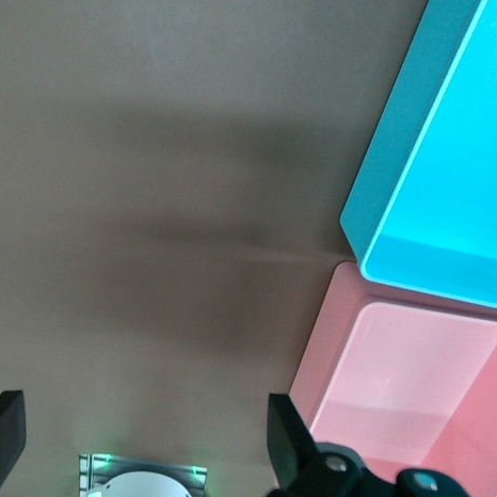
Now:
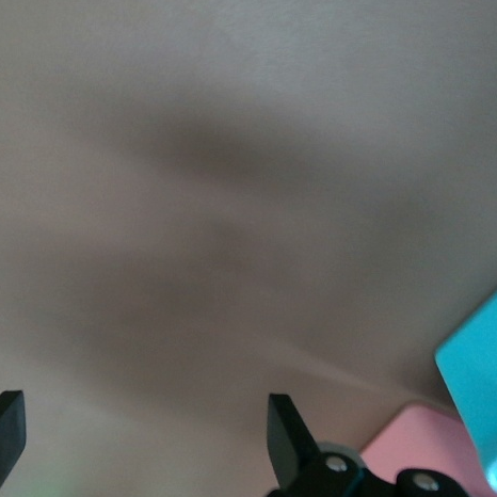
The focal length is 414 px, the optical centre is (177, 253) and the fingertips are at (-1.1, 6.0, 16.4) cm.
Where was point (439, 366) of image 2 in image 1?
[343, 229]
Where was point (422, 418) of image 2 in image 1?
[345, 269]
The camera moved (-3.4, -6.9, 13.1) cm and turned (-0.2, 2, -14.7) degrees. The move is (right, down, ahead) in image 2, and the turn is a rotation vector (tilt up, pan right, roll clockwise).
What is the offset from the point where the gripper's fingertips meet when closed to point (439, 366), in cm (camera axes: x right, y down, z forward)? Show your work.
Same point in image 1: (343, 229)
Lens distortion: small
Without the rotation = (343, 229) rotated by (0.2, -2, 14.7) degrees = (327, 268)
Disparity in x = 327 - 439 = -112 px
Pixels from centre = 327 - 177 = 150 px
Depth = (focal length * move right - pixels from centre * move ahead) / disparity = (414 * (-3.4) - 150 * 13.1) / (-112) = (-1407.6 - 1965) / (-112) = -3372.6 / (-112) = 30.1 cm
Right of the camera ~ 19.3 cm
Down from the camera ~ 8.3 cm
Offset = (right, down, depth) - fingertips = (19.3, 8.3, 30.1) - (-1.1, 6.0, 16.4) = (20.4, 2.3, 13.7) cm
Is that point where the fingertips would close? no
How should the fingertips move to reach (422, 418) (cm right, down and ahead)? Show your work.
Same point in image 1: (345, 269)
Lens distortion: small
Without the rotation = (345, 269) rotated by (0.2, -2, 14.7) degrees = (319, 307)
Disparity in y = 307 - 418 = -111 px
Pixels from centre = 307 - 253 = 54 px
Depth = (focal length * move down - pixels from centre * move ahead) / disparity = (414 * (-6.9) - 54 * 13.1) / (-111) = (-2856.6 - 707.4) / (-111) = -3564 / (-111) = 32.1 cm
Right of the camera ~ 19.2 cm
Down from the camera ~ 13.0 cm
Offset = (right, down, depth) - fingertips = (19.2, 13.0, 32.1) - (-1.1, 6.0, 16.4) = (20.3, 7.0, 15.7) cm
Is that point where the fingertips would close? no
